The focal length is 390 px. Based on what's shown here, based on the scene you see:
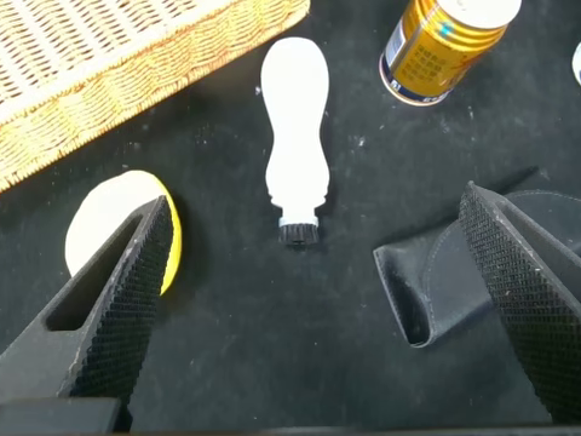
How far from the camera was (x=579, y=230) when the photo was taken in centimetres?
27.5

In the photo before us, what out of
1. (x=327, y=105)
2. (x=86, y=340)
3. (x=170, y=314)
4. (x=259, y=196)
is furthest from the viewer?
(x=327, y=105)

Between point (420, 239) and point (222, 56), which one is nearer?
point (420, 239)

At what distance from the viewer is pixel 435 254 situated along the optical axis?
0.865 ft

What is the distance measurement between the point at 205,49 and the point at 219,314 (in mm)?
190

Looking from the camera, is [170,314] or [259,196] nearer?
[170,314]

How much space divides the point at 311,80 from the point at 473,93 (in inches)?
5.87

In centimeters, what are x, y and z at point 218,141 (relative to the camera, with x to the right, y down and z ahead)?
(-5.5, -5.8, 29.6)

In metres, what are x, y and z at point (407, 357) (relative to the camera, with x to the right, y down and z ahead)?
(0.081, 0.098, 0.274)

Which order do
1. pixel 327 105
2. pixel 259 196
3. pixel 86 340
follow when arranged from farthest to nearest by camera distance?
pixel 327 105 → pixel 259 196 → pixel 86 340

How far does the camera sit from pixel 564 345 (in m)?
0.079

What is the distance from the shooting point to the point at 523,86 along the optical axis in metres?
0.341

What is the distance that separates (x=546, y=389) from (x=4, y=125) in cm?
27.0

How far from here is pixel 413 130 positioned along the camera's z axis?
0.318m

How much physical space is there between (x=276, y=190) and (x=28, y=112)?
154 millimetres

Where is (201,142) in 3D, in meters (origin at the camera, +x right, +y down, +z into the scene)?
(-0.067, -0.057, 0.294)

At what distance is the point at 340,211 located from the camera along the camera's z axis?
0.294 metres

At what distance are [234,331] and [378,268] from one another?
111mm

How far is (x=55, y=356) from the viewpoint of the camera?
6.4 centimetres

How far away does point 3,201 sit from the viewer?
266 millimetres

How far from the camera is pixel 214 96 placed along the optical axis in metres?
0.305

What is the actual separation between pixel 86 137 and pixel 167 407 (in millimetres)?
195

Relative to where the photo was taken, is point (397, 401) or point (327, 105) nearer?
point (397, 401)
